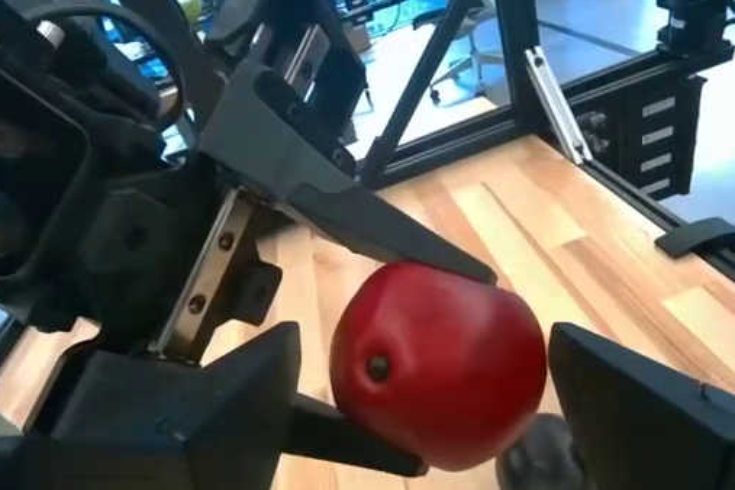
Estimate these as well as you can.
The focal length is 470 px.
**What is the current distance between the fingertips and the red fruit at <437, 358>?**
Close to 10 mm.

